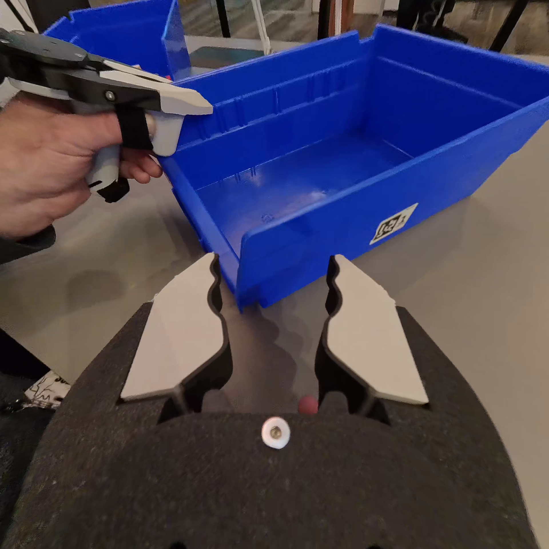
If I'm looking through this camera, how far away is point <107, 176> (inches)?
8.7 inches.
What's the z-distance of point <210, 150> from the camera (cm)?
It's roughly 26.0 centimeters from the lens.
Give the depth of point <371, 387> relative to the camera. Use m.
0.062 meters.
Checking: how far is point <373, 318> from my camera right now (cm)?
Around 8.3 centimeters.
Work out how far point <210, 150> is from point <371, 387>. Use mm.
Approximately 279 millimeters.
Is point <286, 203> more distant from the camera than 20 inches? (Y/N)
N
